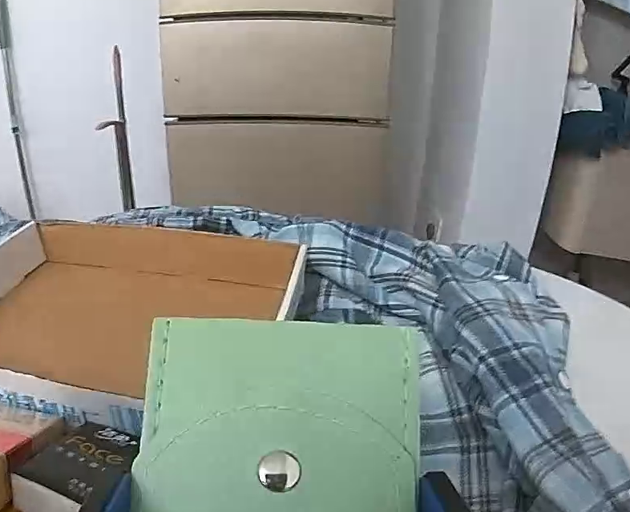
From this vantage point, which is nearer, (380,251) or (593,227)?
(380,251)

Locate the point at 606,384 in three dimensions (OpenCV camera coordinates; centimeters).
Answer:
(21.8, 8.3, 31.0)

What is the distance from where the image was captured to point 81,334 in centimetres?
30.9

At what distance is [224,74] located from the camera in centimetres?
108.1

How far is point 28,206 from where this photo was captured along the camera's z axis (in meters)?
1.695

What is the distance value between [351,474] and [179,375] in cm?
5.0

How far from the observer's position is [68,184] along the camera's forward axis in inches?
66.04

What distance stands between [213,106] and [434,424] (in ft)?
3.327

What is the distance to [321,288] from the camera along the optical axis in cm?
37.7

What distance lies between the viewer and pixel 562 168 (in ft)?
4.373

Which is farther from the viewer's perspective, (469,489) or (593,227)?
(593,227)

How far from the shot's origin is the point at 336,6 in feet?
3.346

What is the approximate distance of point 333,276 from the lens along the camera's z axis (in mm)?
381

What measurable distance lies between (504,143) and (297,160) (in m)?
0.561

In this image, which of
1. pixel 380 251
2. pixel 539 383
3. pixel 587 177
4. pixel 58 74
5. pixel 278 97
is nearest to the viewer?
pixel 539 383

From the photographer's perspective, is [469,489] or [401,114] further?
[401,114]

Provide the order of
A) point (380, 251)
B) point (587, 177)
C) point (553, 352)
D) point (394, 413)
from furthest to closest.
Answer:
point (587, 177)
point (380, 251)
point (553, 352)
point (394, 413)

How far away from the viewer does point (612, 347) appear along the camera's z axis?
354mm

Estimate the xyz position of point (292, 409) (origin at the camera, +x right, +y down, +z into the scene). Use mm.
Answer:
(-5, 36, 114)

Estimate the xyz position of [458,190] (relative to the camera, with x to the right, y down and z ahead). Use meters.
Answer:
(0.418, -0.202, 1.401)

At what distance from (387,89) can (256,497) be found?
112.1 centimetres

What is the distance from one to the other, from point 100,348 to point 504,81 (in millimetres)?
1207

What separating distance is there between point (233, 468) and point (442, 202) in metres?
1.519
